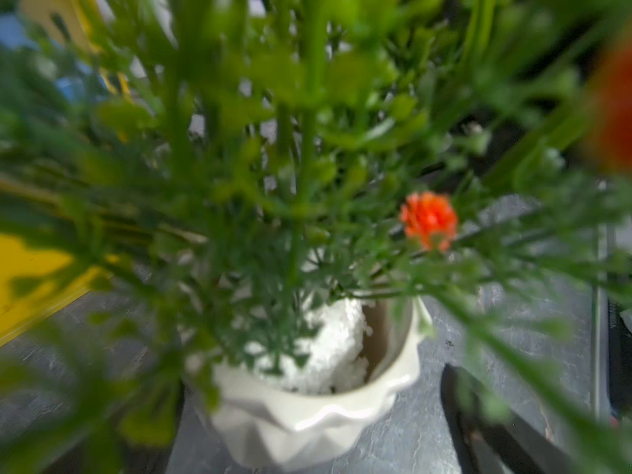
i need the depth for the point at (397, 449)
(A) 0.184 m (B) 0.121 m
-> (A) 0.184 m
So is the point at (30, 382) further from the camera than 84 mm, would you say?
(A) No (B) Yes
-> (B) Yes
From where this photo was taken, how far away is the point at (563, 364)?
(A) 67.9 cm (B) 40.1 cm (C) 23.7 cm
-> (C) 23.7 cm
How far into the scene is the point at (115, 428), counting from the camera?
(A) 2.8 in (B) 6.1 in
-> (A) 2.8 in
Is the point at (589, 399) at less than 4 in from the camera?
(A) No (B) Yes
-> (A) No
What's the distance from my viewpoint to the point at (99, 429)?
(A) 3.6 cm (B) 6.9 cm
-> (B) 6.9 cm
